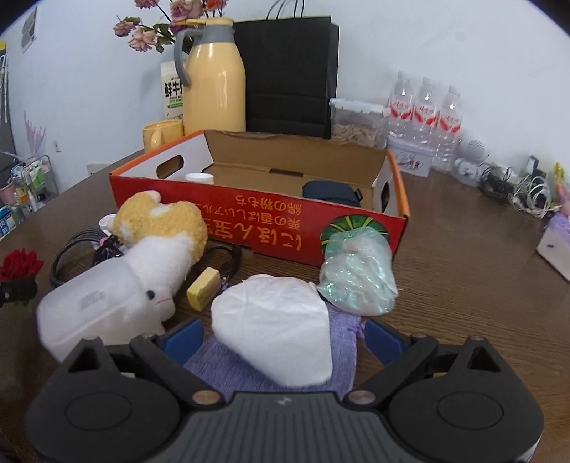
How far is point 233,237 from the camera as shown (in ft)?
0.84

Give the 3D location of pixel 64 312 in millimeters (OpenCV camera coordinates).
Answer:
(-111, 28, 97)

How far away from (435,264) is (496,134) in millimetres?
532

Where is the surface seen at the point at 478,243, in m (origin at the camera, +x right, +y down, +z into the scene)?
(0.281, -0.020, 0.311)

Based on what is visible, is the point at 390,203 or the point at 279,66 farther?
the point at 279,66

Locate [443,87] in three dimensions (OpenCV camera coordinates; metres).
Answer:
(0.380, -0.409, 0.456)

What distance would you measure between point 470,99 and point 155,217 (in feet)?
2.33

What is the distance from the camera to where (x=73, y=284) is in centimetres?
11.1

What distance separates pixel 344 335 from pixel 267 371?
2.96 inches

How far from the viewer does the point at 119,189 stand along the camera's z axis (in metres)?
0.26

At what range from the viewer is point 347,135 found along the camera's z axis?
0.52m

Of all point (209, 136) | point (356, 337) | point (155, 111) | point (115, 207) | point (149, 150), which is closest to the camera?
point (356, 337)

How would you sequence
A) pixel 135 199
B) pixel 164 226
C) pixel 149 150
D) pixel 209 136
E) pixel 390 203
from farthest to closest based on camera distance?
pixel 149 150 > pixel 209 136 > pixel 390 203 > pixel 135 199 > pixel 164 226

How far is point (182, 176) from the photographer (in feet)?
1.27

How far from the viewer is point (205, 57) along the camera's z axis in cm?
39.4

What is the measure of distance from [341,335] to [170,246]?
0.15 m

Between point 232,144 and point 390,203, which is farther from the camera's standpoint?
point 232,144

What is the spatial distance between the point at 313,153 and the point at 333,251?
263 millimetres

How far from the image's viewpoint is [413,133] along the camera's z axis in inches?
20.46

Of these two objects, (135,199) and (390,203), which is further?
(390,203)

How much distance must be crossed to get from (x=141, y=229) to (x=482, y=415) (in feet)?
0.81

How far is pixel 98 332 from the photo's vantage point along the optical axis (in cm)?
10.4

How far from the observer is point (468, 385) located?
0.05 metres
